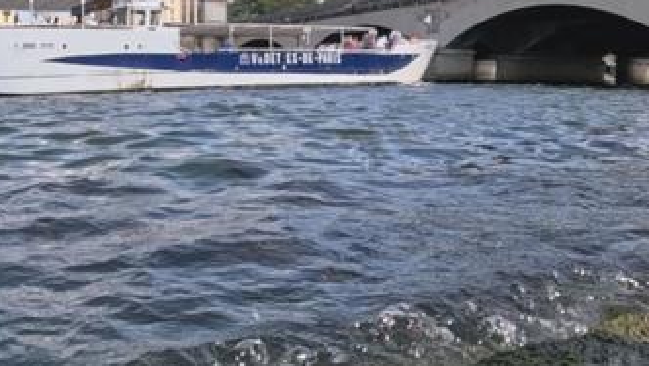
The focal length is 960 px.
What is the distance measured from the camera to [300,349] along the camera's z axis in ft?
16.6

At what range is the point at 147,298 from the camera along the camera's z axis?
19.9 feet

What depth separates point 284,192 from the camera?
10194mm

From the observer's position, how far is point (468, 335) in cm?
537

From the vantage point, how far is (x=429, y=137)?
17.2 meters

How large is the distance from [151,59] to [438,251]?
35.9m

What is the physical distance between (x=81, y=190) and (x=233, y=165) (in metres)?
2.43

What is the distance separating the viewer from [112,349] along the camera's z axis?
5.07 m

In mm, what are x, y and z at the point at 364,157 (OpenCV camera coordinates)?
(568, -364, 13811)

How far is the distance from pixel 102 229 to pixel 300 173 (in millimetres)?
3952

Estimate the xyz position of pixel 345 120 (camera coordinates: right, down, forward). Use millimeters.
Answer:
(463, -1441, 22193)

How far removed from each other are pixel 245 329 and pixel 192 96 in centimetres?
3319

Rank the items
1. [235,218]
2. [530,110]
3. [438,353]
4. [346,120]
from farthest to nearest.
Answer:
[530,110] > [346,120] > [235,218] > [438,353]

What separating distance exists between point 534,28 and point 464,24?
4.95 metres

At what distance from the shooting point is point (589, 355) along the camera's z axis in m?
4.97

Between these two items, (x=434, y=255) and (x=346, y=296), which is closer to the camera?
(x=346, y=296)

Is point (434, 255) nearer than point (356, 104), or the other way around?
point (434, 255)

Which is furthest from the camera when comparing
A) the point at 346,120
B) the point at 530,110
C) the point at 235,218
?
the point at 530,110

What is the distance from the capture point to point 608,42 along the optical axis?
69778mm

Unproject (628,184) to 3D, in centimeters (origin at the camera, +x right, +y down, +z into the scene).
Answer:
(348, 2, 1115)

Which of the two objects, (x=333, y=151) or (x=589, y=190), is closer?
(x=589, y=190)

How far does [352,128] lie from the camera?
63.7 ft

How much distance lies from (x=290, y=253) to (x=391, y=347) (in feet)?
7.31
